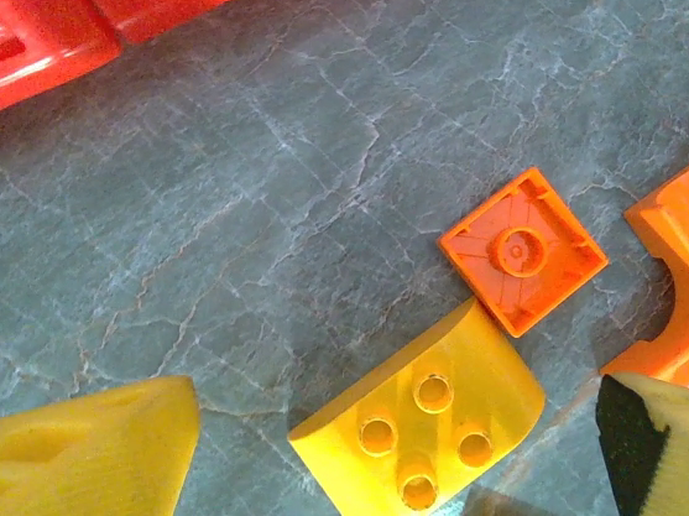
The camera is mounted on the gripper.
<question>The yellow lego at (x=447, y=407) doesn't move. Which direction in the frame, up or down, does the orange square brick at (x=521, y=250) have to travel to reach it?</question>
<answer>Down.</answer>
<question>Which way, right or left, must a person slide the orange square brick at (x=521, y=250) in this image to put it in line with the gripper?</question>
<answer>Left.</answer>
<question>State whether the gripper appears to the left or right of the yellow lego at (x=447, y=407) in the photo.</question>
<answer>Left.</answer>
